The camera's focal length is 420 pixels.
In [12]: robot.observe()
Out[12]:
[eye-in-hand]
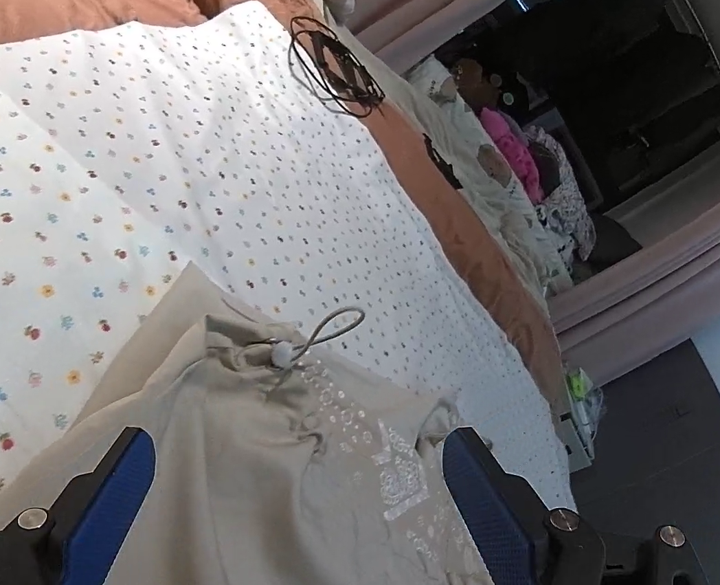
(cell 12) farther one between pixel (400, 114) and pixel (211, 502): pixel (400, 114)
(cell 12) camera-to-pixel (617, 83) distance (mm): 1590
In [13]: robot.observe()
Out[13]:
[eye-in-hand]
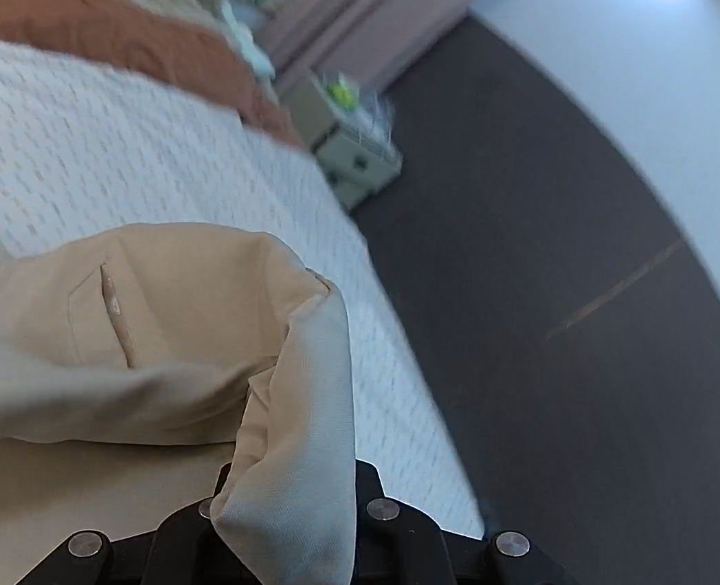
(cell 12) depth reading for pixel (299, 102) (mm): 592
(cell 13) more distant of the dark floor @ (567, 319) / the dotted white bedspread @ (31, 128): dark floor
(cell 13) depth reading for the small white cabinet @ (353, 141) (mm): 1550
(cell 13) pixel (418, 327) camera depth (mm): 1599
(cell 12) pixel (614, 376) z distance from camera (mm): 1884
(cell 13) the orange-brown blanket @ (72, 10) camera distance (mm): 463
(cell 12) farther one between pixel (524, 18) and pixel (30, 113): pixel (524, 18)
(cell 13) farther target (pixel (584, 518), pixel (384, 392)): pixel (584, 518)
